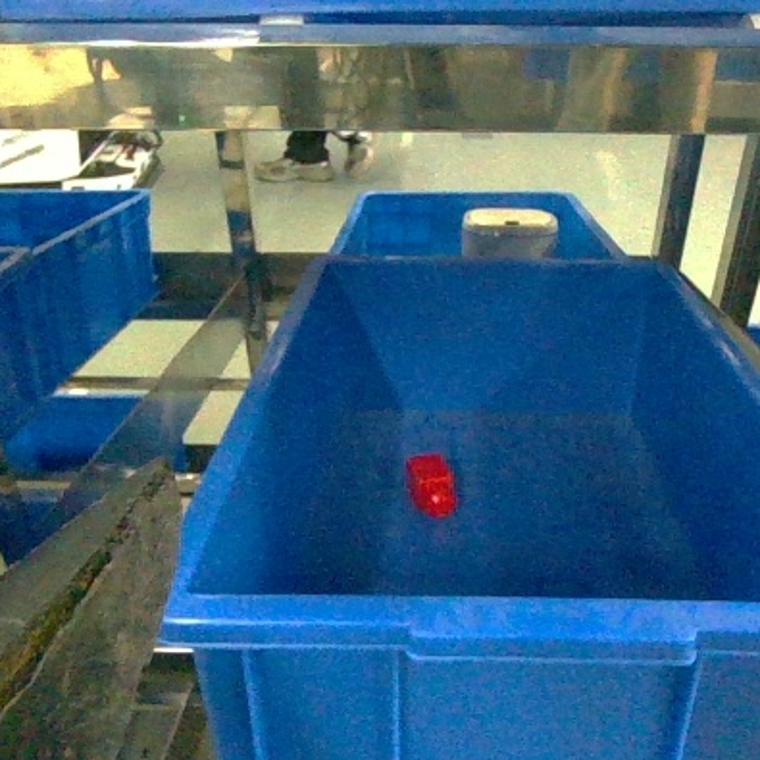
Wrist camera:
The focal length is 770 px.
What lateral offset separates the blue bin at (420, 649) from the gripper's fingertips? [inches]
left: 0.6 inches
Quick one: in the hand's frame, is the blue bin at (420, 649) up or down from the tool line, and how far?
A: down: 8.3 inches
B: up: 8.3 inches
A
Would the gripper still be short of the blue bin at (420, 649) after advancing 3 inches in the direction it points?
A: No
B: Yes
B
